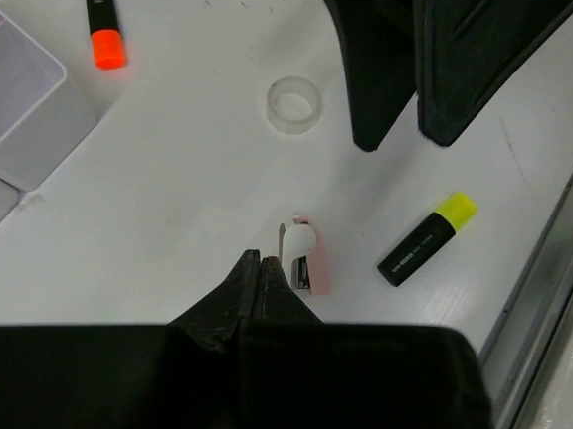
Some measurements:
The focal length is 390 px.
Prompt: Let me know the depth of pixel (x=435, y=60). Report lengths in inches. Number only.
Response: 5.1

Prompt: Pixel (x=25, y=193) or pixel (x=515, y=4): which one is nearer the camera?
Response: pixel (x=515, y=4)

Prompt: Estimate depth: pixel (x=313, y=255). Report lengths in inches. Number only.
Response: 13.2

